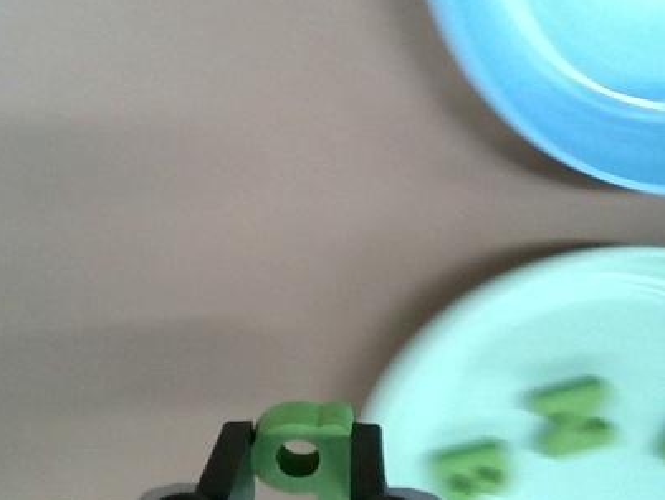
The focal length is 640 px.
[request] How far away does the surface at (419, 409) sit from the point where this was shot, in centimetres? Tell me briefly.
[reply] About 24.7 cm.
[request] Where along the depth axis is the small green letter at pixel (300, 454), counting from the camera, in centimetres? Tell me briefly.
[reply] 16.3 cm from the camera.
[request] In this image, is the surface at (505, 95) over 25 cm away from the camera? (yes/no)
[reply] No
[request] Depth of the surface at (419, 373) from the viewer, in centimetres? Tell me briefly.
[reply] 24.1 cm or so.
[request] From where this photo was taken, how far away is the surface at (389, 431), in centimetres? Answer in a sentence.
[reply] I'd estimate 24.4 cm.
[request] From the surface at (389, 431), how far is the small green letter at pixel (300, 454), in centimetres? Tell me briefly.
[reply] approx 8.8 cm
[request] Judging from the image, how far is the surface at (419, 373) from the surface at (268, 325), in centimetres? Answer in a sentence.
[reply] The distance is about 6.1 cm.
